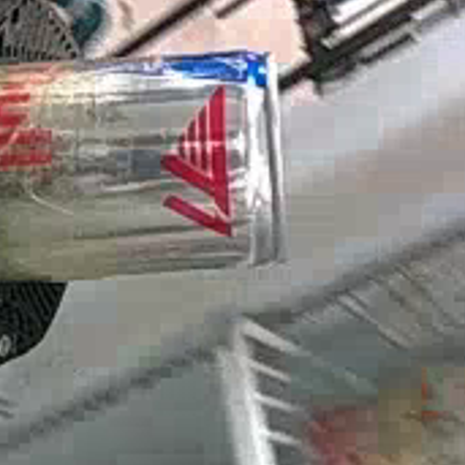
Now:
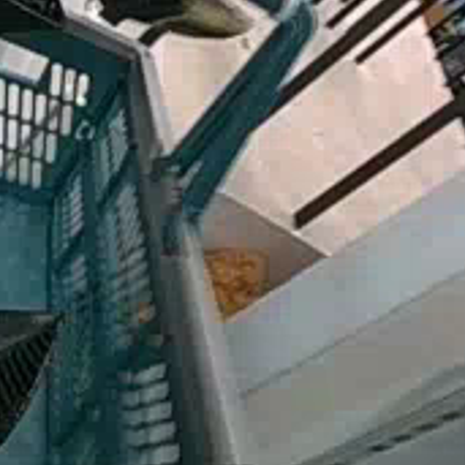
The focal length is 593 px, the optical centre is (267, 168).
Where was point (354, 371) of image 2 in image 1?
[118, 317]
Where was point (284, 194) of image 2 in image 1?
hidden
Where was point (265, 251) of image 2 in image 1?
hidden
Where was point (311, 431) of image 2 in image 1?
[85, 366]
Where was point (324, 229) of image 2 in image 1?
hidden
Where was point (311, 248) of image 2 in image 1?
hidden
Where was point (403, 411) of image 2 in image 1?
[166, 351]
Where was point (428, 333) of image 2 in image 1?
[178, 287]
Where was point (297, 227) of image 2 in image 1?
hidden
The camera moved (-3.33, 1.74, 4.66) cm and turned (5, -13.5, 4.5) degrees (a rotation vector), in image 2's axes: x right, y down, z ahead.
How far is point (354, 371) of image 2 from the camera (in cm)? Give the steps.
Same point in image 1: (118, 317)
Lens distortion: small
Without the rotation = (118, 317) rotated by (-5, 13.5, -4.5) degrees = (273, 374)
Parallax in x = 273 - 354 = -81 px
Pixels from centre = 273 - 267 = 6 px
Depth = (focal length * move right - pixels from centre * move ahead) / parallax = (593 * (-3.33) - 6 * 4.66) / (-81) = (-1974.69 - 27.96) / (-81) = -2002.65 / (-81) = 24.7 cm
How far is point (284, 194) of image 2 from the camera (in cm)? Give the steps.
Same point in image 1: hidden, so can't triangulate
Estimated depth: about 135.1 cm
